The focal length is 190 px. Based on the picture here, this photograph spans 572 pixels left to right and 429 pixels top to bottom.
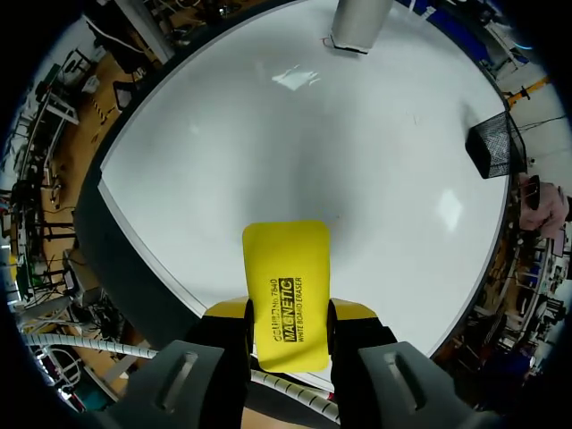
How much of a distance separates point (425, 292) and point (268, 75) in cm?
32.7

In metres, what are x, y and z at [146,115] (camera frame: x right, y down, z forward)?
(-0.199, -0.142, 0.172)

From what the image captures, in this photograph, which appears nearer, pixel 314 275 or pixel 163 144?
pixel 314 275

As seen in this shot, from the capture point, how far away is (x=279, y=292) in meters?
0.101

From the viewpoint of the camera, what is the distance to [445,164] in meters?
0.180

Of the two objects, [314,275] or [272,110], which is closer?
[314,275]

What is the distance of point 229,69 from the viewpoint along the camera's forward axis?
0.574 feet

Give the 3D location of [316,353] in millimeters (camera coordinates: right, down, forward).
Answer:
(15, 78, 88)

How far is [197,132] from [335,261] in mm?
200

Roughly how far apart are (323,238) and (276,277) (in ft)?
0.110

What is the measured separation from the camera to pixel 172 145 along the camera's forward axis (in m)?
0.173

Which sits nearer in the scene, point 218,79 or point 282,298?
point 282,298

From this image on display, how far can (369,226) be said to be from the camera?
0.176m

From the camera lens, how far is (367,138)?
0.583 feet

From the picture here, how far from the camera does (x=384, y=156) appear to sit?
0.178 meters

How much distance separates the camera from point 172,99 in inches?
6.82

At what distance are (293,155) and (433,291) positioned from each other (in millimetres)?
237

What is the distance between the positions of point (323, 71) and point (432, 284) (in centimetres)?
29.9

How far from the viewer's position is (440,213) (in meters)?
0.179

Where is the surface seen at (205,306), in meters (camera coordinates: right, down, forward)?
(-0.092, 0.094, 0.172)

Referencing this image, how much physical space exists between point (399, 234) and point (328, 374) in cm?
19.2
